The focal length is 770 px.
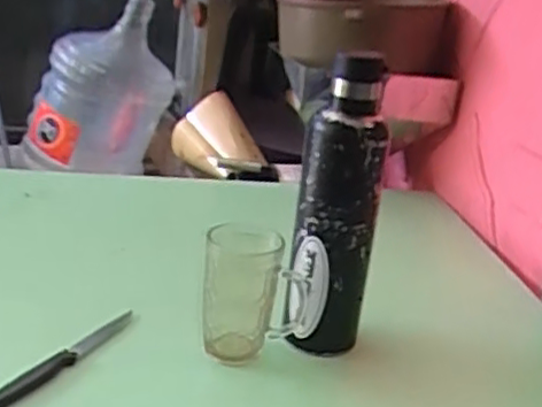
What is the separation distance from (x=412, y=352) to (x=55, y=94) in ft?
3.894

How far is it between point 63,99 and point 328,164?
113.3 centimetres

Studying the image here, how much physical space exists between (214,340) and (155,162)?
93.6cm

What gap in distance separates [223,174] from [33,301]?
1.264 ft

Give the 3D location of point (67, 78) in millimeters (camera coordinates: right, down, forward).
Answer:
(-424, -259, 1600)

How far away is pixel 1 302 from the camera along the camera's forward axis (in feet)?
4.280

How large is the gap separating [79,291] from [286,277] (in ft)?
1.953

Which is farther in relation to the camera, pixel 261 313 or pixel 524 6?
pixel 524 6

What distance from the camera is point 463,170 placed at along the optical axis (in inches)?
50.51

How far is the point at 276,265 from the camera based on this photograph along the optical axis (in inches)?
29.31

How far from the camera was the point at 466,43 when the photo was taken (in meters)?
1.169

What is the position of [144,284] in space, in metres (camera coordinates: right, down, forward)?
(-0.203, 0.130, 1.233)

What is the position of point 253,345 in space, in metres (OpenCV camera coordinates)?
(-0.018, 0.143, 0.779)

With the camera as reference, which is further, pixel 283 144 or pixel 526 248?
pixel 283 144

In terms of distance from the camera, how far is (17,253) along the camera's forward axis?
1.222 meters

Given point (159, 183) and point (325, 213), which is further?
point (159, 183)

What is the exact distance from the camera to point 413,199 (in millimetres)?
1288

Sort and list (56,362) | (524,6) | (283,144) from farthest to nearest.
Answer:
(283,144) → (524,6) → (56,362)

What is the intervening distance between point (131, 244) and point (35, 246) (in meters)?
0.149

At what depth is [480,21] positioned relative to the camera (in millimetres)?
1129

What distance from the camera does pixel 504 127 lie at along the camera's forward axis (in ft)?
3.899

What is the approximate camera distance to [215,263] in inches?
30.11

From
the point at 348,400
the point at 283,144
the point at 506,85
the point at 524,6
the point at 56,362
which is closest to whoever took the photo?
the point at 56,362
